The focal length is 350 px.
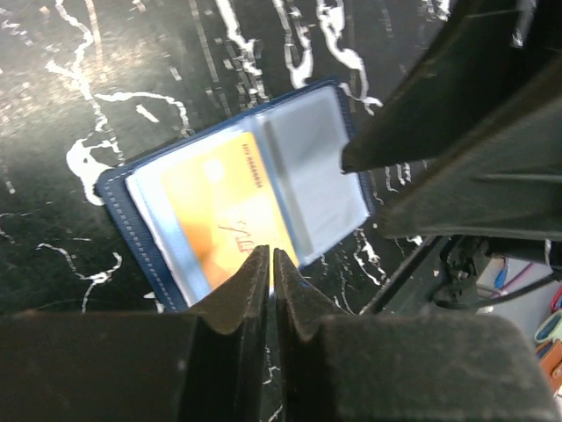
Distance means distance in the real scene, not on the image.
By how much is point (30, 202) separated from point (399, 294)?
0.911 feet

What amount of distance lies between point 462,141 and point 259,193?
0.10m

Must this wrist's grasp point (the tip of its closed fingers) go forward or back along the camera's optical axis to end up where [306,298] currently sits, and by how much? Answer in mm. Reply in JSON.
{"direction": "back", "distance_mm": 61}

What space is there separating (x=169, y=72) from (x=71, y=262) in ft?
0.32

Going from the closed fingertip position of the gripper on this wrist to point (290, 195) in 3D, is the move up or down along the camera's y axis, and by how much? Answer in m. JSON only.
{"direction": "up", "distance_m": 0.029}

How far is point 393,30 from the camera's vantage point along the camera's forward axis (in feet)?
0.85

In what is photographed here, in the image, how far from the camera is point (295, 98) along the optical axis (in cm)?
20.1

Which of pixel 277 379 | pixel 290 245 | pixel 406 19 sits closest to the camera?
pixel 290 245

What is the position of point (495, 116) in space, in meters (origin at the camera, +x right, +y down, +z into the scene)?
(0.072, -0.032, 0.111)

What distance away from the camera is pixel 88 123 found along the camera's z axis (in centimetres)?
14.5

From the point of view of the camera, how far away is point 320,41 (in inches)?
8.51

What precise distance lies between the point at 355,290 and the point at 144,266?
16.3 cm

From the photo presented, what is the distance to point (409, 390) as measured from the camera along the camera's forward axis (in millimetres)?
29

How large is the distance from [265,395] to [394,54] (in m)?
0.26

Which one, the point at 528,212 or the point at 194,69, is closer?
the point at 528,212

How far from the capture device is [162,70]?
0.529ft

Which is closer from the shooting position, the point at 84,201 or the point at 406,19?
the point at 84,201

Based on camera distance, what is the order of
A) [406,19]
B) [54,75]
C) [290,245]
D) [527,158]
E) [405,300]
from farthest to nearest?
[405,300] > [406,19] > [290,245] > [54,75] > [527,158]

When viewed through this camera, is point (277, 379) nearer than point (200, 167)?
No

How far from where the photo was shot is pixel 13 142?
131mm

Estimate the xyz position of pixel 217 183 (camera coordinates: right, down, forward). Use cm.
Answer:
(-2.8, -1.5, 17.2)

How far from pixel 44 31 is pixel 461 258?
375 millimetres

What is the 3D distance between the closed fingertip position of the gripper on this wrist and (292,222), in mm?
58

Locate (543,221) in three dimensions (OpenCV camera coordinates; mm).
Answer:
(99, 3, 125)

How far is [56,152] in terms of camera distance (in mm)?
140

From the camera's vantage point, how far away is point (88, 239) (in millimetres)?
150

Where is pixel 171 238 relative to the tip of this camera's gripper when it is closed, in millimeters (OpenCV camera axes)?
(-47, -6, 13)
